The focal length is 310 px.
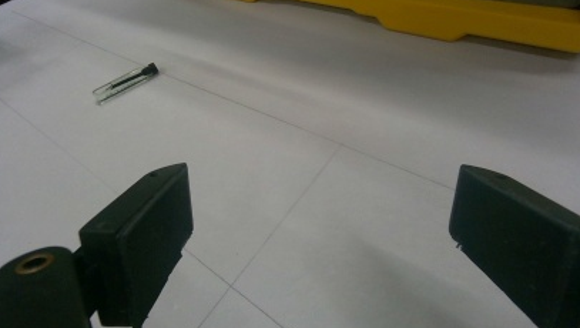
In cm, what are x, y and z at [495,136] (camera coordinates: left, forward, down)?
(-10.8, 16.2, -1.5)

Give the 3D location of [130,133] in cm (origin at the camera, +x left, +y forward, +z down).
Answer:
(10.9, 21.2, -2.1)

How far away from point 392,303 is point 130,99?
0.23 meters

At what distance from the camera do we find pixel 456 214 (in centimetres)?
9.4

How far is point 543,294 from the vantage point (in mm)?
66

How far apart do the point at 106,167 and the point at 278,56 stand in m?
0.14

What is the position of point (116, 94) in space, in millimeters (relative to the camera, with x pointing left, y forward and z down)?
(137, 243, -54)

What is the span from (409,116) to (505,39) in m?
0.08

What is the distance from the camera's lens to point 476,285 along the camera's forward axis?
0.395 feet

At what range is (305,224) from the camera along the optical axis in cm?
14.9

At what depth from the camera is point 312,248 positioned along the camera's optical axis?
141 millimetres

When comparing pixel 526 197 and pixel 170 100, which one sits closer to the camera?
pixel 526 197

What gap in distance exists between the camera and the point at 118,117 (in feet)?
0.74

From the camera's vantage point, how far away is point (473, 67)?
0.20m

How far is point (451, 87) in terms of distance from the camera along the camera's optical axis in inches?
7.43

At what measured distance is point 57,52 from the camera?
305 millimetres

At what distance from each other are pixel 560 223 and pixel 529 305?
0.072ft

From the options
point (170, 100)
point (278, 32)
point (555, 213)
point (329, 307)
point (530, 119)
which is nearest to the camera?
point (555, 213)

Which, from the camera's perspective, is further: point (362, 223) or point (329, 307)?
point (362, 223)

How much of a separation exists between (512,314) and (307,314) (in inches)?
2.99

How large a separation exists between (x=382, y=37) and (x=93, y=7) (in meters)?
0.34

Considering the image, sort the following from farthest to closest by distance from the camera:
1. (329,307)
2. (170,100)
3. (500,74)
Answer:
(170,100), (500,74), (329,307)

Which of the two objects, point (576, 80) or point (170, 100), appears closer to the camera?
point (576, 80)
